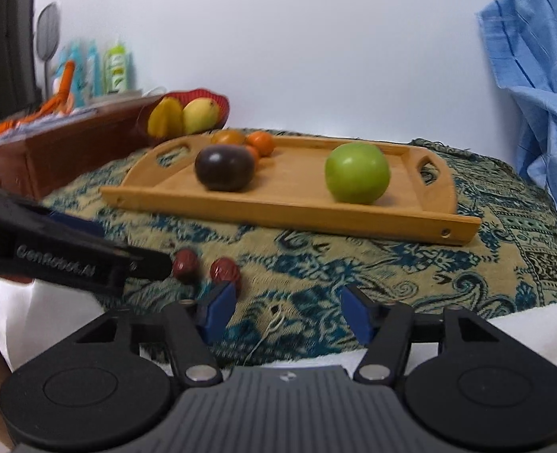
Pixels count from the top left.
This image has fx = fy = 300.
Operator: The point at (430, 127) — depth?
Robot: Approx. 66.8 centimeters.
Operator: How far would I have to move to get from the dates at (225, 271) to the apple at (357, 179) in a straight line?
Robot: Approx. 13.2 centimeters.
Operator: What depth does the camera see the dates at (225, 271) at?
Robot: Approx. 19.2 centimeters.
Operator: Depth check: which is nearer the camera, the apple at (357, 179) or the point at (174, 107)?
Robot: The apple at (357, 179).
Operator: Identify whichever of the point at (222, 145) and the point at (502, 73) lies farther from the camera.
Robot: The point at (502, 73).
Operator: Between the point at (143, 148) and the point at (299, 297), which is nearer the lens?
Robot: The point at (299, 297).
